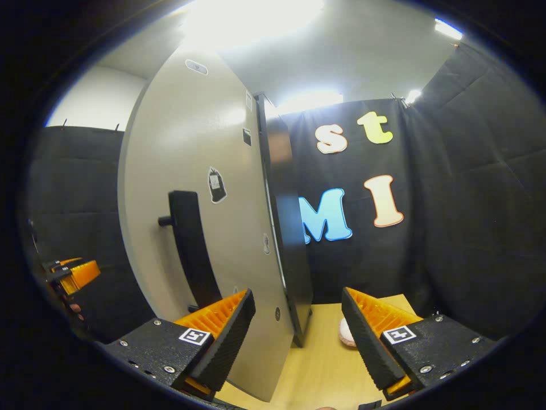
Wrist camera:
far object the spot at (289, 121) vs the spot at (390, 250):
the spot at (289, 121)
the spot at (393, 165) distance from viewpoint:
75.8 cm
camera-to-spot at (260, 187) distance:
33.5 cm
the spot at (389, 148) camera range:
77.5 cm
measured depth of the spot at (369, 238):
75.4 cm
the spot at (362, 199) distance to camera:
79.5 cm
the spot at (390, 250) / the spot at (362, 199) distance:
31.8 cm
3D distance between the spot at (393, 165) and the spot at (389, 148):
11.5 cm
